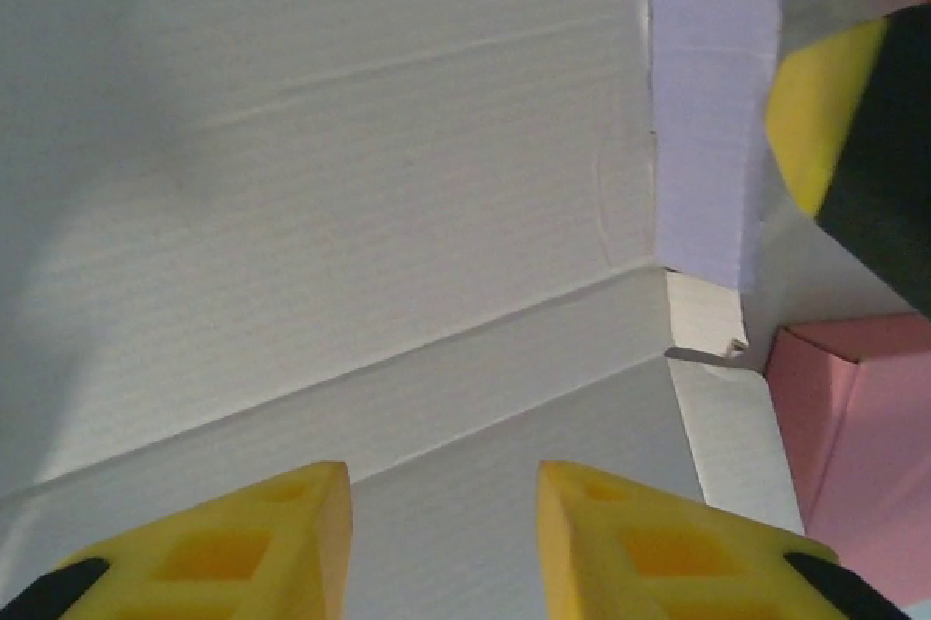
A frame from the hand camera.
[INFO] the pink box at pixel (x=857, y=386) distance from fingertips: 7.0 inches
